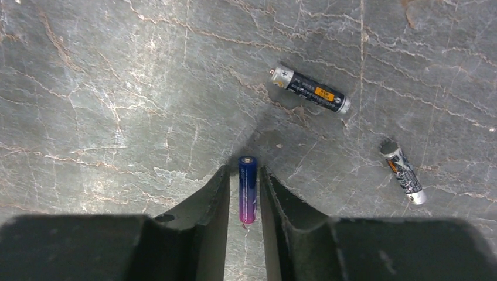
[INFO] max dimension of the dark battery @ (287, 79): 42 millimetres
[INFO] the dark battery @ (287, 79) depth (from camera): 120 millimetres
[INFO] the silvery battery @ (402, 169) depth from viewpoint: 137 millimetres
